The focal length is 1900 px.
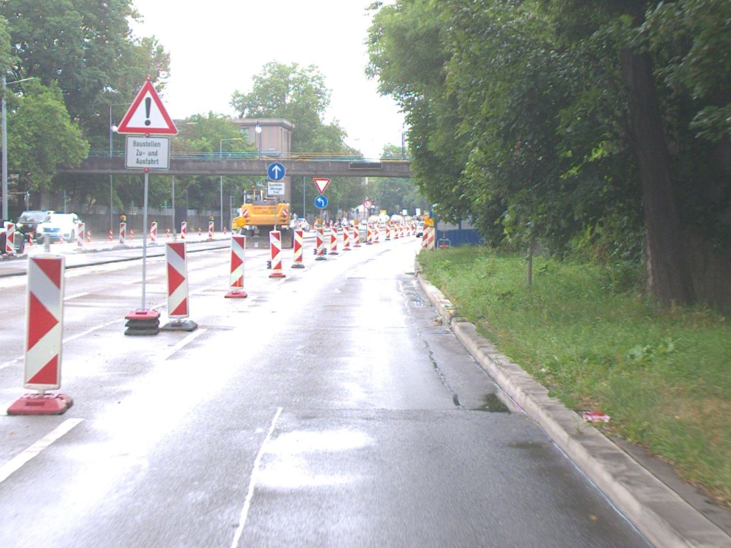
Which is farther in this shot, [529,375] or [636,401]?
[529,375]

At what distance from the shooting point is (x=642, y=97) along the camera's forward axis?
23.6m

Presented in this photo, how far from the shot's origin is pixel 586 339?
1979cm

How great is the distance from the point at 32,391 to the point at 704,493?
8606 millimetres

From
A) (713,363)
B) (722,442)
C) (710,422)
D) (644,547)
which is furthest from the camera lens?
(713,363)

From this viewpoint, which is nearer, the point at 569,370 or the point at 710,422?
the point at 710,422

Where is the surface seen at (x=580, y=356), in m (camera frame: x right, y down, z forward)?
(1.92, 0.73, 16.96)

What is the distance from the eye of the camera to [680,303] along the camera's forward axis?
77.9 ft

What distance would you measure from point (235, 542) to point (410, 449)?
389 cm

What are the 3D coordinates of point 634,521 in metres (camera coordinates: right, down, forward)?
(1.39, 1.27, 9.83)

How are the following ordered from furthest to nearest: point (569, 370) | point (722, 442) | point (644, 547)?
point (569, 370)
point (722, 442)
point (644, 547)

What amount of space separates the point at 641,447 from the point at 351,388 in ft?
19.9

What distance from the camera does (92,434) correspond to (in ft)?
44.9

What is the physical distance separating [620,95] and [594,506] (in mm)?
12168

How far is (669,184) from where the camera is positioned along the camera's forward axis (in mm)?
23939

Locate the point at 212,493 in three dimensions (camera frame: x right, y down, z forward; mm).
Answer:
(-885, 1256, 10946)

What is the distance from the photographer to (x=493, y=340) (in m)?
22.7

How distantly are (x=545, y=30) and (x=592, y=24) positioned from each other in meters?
2.00

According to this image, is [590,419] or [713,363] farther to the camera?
[713,363]

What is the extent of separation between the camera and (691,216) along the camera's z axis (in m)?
24.0

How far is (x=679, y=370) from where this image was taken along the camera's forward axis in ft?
50.5

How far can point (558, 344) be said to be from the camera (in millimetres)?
19128

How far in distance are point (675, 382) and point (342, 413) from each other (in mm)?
2671
